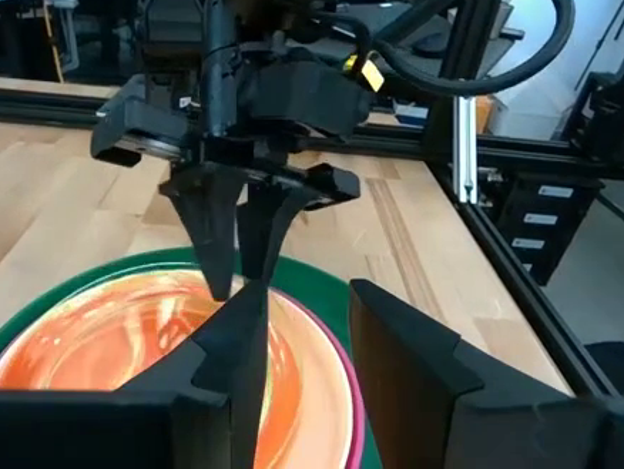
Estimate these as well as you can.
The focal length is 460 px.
Is the dark green plate @ (308, 284) outside the sphere of radius 4.3 inches centered on the gripper fingertips? Format: JSON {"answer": true}
is the dark green plate @ (308, 284) left or right of the orange plate @ (111, 328) in this picture? Format: JSON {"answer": "right"}
Will moving the gripper forward by 10 inches undershoot the orange plate @ (111, 328) at the fingertips? Format: JSON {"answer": false}
